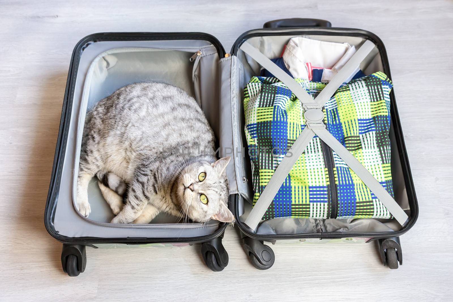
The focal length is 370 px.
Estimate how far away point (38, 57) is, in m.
0.98
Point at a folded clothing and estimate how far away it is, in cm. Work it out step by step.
Pixel: (318, 159)
Endpoints: (245, 115), (390, 176)
Size in pixels = sqrt((390 - 245)**2 + (176 - 115)**2) = 157 px
Actual size ~ 32.2 cm
Depth = focal length * actual size / size in pixels = 370 * 32.2 / 157 = 75.9 cm
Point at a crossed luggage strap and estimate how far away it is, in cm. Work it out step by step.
Pixel: (319, 131)
Endpoints: (247, 42), (401, 224)
Size in pixels = sqrt((401 - 247)**2 + (224 - 42)**2) = 238 px
Actual size ~ 48.5 cm
Depth = focal length * actual size / size in pixels = 370 * 48.5 / 238 = 75.4 cm
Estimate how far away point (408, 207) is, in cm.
75.2
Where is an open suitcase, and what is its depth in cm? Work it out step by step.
Pixel: (226, 124)
Endpoints: (58, 138), (403, 143)
Size in pixels = sqrt((403 - 58)**2 + (143 - 138)**2) = 345 px
Actual size ~ 74.8 cm
Depth = focal length * actual size / size in pixels = 370 * 74.8 / 345 = 80.2 cm
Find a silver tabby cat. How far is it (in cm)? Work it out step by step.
Pixel: (152, 157)
Endpoints: (88, 114), (234, 218)
Size in pixels = sqrt((234 - 88)**2 + (218 - 114)**2) = 179 px
Actual size ~ 37.6 cm
Depth = focal length * actual size / size in pixels = 370 * 37.6 / 179 = 77.7 cm
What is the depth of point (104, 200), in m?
0.81
